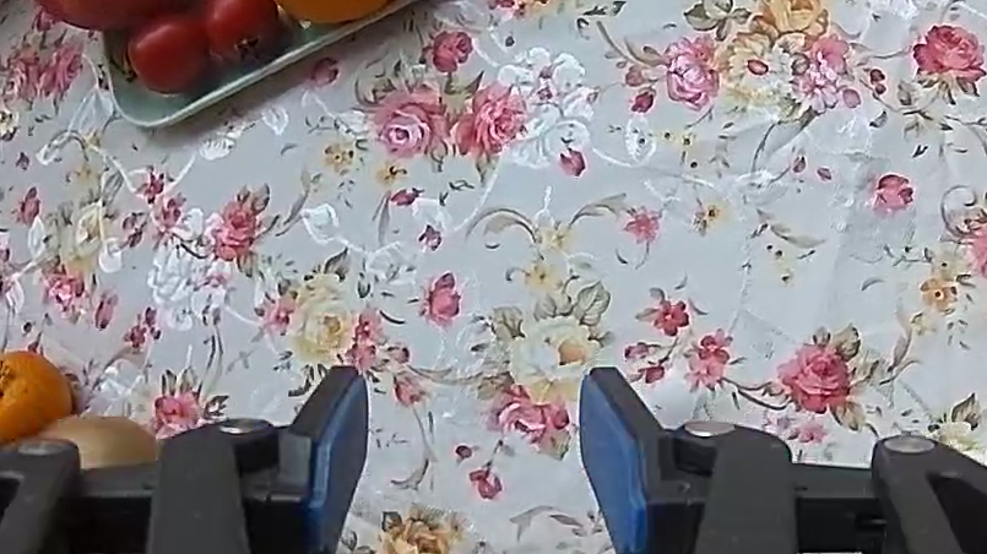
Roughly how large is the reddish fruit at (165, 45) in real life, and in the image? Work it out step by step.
Physical size ~ 3.2 cm
Opposite edges: (157, 19), (181, 91)
Size in the image = sqrt((181 - 157)**2 + (91 - 19)**2) = 76 px
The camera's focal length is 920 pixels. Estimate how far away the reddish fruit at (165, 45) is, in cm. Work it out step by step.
Distance = focal length * physical size / size in the image = 920 * 3.2 / 76 = 38.7 cm
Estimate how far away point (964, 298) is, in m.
0.27
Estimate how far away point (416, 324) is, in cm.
32.1
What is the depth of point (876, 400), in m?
0.27
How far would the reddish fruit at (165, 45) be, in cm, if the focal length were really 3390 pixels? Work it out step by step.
Distance = focal length * physical size / size in the image = 3390 * 3.2 / 76 = 142.7 cm
